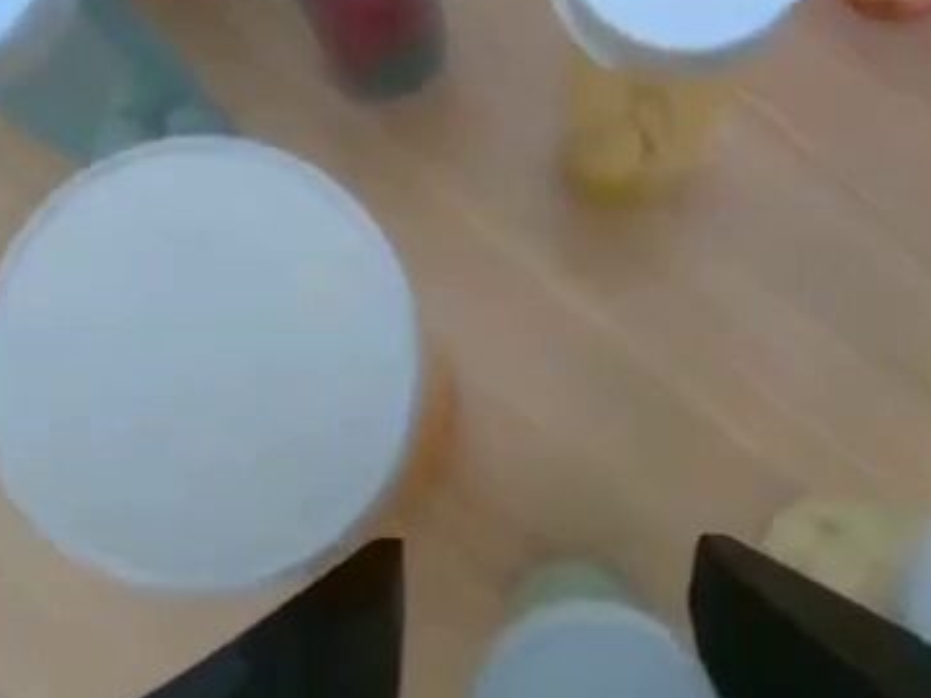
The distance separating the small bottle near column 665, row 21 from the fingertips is 6.5 centimetres.
